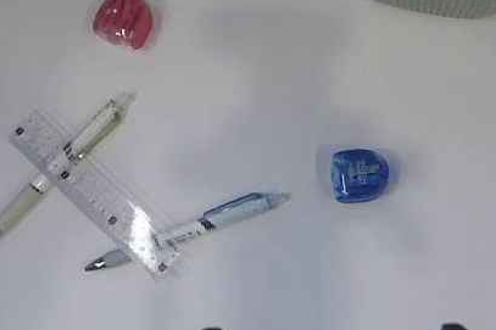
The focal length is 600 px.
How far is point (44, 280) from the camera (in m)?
0.433
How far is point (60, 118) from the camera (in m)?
0.454
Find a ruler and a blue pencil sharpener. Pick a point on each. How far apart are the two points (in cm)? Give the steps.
Ruler: at (88, 185), depth ≈ 43.9 cm
Blue pencil sharpener: at (361, 173), depth ≈ 41.6 cm
Difference in the image plane ≈ 19.8 cm
Depth difference = 43.9 - 41.6 = 2.3 cm
Distance = sqrt(difference in the image plane^2 + depth difference^2) = sqrt(19.8^2 + 2.3^2) = 19.9 cm
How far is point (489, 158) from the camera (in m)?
0.431
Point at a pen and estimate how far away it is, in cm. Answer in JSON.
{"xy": [255, 203], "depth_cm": 42.5}
